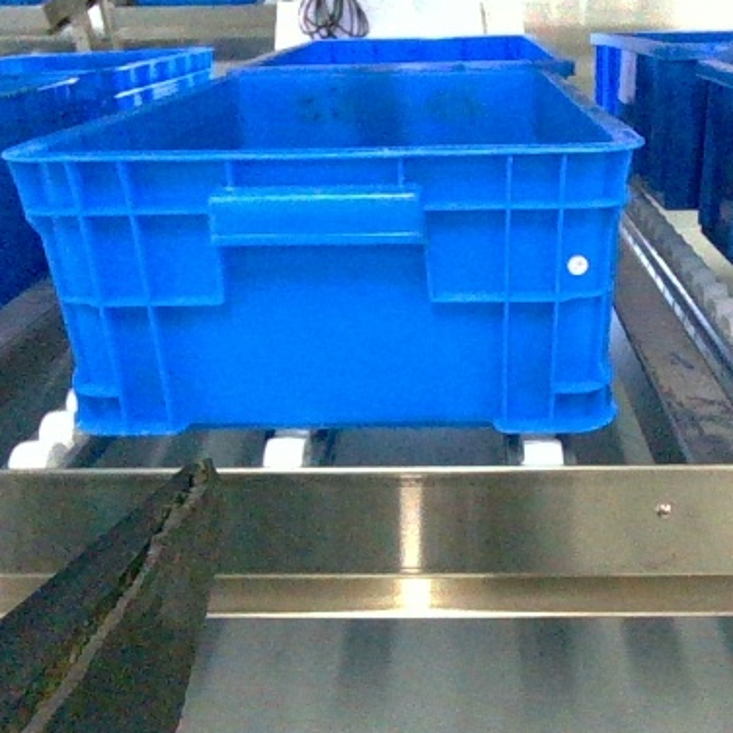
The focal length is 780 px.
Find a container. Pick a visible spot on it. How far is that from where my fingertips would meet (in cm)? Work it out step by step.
Where the fingertips would meet: at (511, 531), depth: about 10.1 cm
Container: at (324, 260), depth: about 39.2 cm
Forward = object depth - fingertip depth = 39.2 - 10.1 = 29.1 cm
Right of the fingertips: about -6.8 cm
Down from the fingertips: about -7.1 cm
Total distance = sqrt(forward^2 + right^2 + down^2) = sqrt(29.1^2 + (-6.8)^2 + (-7.1)^2) = 30.7 cm
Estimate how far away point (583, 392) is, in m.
0.434
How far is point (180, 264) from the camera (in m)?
0.398
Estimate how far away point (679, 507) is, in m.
0.389
